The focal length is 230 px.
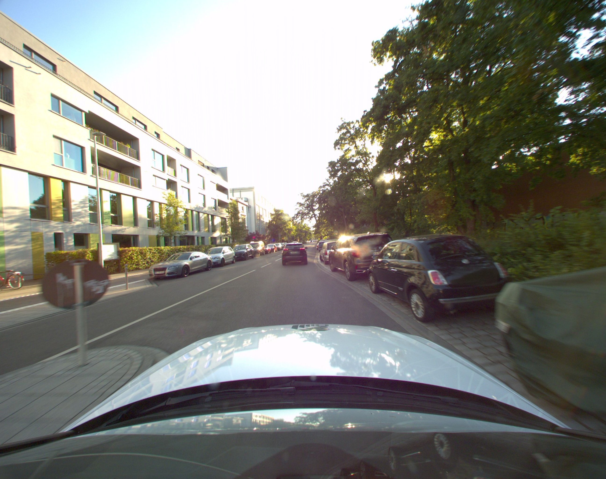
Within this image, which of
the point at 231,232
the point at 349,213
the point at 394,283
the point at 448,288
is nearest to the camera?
the point at 448,288

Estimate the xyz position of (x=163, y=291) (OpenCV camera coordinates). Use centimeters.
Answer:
(-540, 196, 854)

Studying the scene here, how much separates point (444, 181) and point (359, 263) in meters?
5.87

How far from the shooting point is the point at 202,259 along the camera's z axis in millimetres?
14272

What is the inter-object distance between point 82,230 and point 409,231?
935 inches

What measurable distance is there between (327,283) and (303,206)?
2789 inches

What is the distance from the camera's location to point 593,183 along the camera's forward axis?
59.6 feet

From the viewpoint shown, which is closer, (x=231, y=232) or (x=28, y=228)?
(x=28, y=228)

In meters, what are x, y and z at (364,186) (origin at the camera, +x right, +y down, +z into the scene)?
(4.14, -3.66, 16.43)

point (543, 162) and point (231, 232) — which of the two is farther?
point (231, 232)

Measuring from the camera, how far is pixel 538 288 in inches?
79.7

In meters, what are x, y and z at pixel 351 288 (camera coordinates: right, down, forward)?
(1.44, 1.59, 7.32)

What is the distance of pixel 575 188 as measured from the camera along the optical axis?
63.8 feet

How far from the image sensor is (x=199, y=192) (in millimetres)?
34209

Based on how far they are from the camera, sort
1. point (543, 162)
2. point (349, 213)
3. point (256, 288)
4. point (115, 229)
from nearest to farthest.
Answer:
point (256, 288)
point (543, 162)
point (115, 229)
point (349, 213)

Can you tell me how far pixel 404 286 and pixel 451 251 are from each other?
109 centimetres

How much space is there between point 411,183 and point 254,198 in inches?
2214

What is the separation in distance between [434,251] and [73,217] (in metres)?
23.2

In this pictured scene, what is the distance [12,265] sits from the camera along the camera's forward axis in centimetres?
1314

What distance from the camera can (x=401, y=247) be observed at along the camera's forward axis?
4.77 m

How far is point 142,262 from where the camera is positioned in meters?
17.4

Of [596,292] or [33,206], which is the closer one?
[596,292]

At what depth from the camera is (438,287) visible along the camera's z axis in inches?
148
